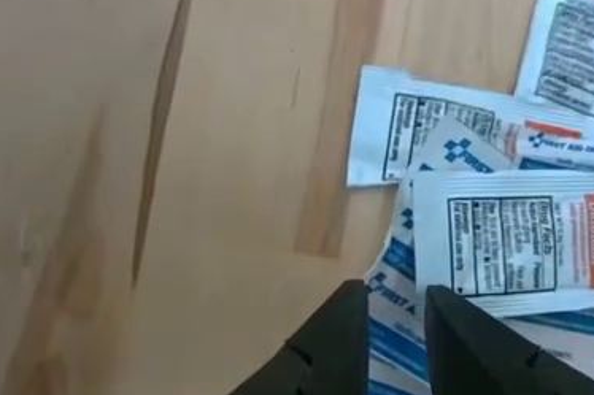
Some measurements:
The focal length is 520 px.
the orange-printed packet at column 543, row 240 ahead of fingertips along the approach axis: 0.013 meters
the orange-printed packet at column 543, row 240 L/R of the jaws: right
